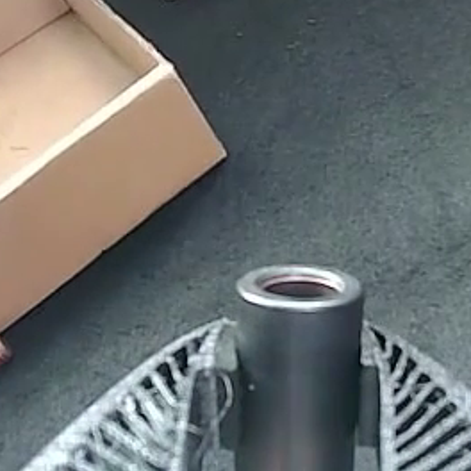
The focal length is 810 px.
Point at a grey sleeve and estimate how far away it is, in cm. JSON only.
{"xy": [295, 398], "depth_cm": 11.9}
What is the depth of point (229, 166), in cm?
28.5
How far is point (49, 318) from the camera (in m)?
0.271
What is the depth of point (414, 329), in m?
0.224
